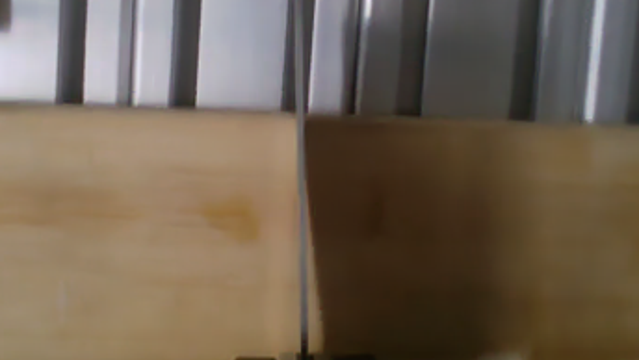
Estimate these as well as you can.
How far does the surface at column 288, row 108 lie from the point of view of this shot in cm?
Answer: 28.6
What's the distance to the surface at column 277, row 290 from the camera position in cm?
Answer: 28.0
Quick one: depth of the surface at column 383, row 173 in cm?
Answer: 27.5
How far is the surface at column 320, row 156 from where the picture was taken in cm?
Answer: 27.5
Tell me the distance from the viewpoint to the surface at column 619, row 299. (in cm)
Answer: 27.6
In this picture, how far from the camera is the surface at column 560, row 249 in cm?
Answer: 27.5
